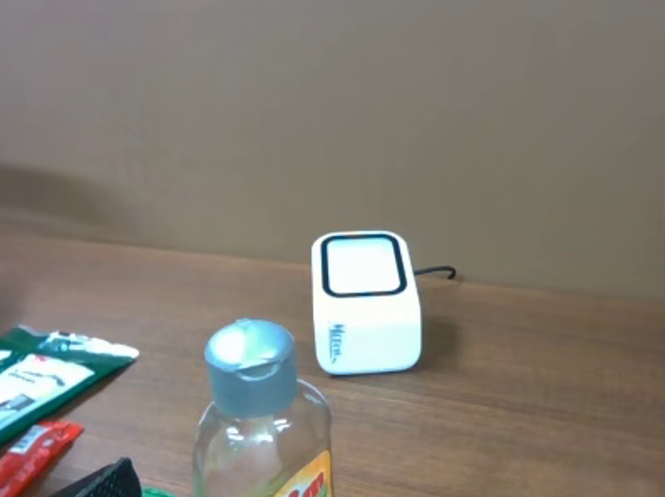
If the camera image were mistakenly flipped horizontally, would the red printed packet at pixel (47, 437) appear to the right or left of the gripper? Right
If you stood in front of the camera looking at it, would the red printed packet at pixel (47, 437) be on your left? No
